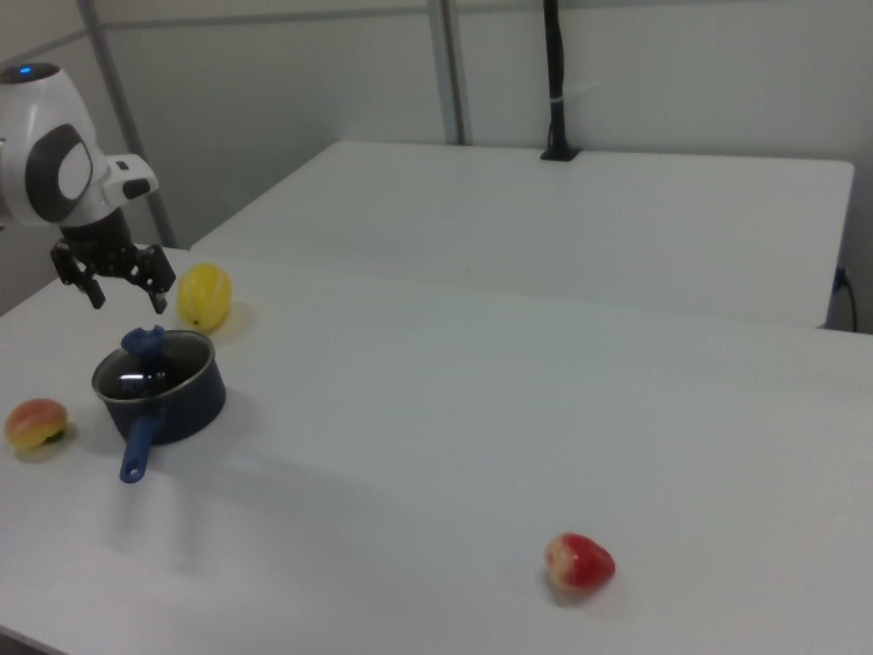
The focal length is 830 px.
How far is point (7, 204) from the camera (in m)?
0.843
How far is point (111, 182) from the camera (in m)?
0.976
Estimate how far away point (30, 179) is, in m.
0.833
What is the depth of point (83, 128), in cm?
92.4
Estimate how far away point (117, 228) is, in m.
1.021
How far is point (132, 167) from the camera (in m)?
1.011
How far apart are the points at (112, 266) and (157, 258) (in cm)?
5.7
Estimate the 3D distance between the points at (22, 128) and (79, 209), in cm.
13.5
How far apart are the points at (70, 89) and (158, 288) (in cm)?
27.5
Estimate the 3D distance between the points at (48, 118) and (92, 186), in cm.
10.5
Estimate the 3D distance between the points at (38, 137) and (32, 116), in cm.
2.5
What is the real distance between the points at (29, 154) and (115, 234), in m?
0.194
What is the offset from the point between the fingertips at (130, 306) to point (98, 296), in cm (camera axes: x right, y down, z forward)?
-4.3, -1.3, 0.0
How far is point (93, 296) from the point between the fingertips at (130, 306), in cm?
4.8
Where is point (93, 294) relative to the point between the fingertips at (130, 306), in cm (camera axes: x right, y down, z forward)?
-4.5, -1.6, -1.3
